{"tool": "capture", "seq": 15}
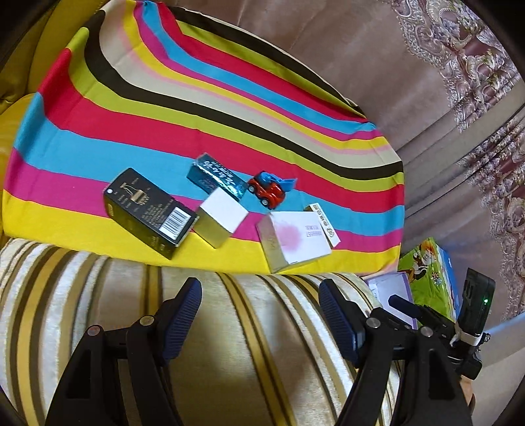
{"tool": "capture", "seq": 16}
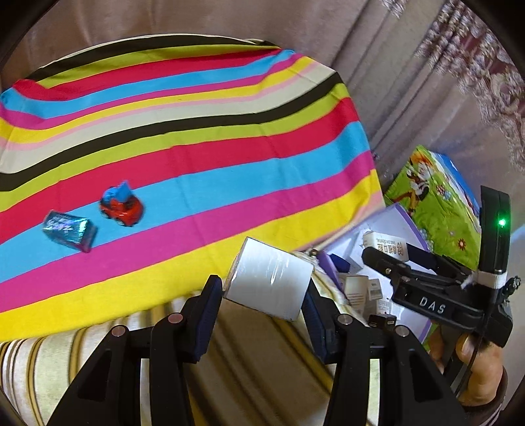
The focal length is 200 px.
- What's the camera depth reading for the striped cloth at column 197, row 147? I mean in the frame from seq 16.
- 29.0 cm
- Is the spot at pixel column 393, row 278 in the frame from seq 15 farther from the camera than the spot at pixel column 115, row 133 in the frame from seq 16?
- yes
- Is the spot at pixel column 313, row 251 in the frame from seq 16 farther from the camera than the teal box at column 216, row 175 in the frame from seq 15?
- yes
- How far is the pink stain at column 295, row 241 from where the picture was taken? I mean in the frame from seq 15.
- 23.2 cm
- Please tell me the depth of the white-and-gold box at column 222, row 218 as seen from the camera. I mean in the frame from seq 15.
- 17.8 cm
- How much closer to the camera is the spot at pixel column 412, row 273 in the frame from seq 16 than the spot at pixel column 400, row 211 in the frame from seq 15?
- 33.4 cm
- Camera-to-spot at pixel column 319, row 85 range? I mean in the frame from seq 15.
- 53.3 cm
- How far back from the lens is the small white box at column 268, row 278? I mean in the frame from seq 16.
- 9.7 cm
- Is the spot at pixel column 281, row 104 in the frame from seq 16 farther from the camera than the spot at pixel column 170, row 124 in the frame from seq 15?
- yes
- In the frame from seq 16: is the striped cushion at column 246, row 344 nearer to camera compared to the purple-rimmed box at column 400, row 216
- yes
